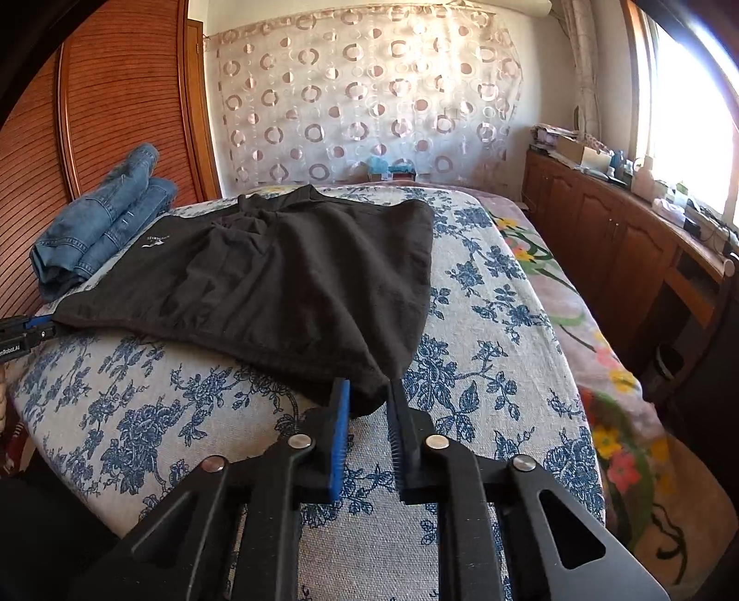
The spot at [289, 245] is at a depth of 252 mm.
The spot at [344, 70] is at a depth of 1417 mm.
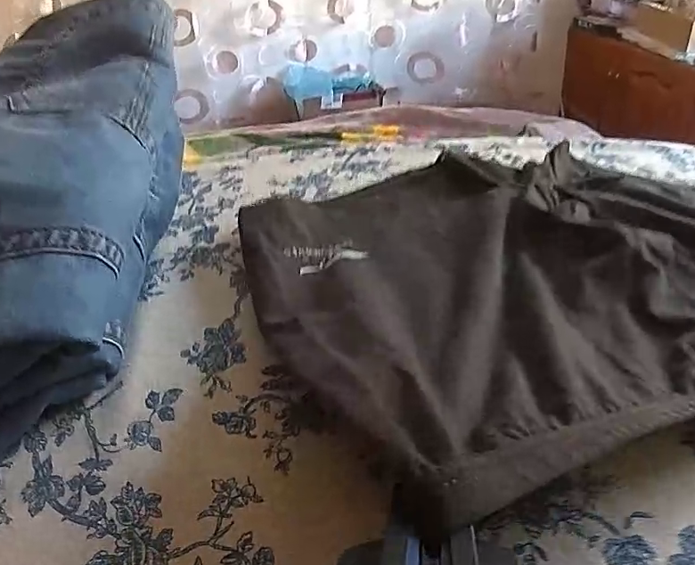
The spot at [201, 32] is at a depth of 1830 mm.
The spot at [689, 553] is at a depth of 139 mm.
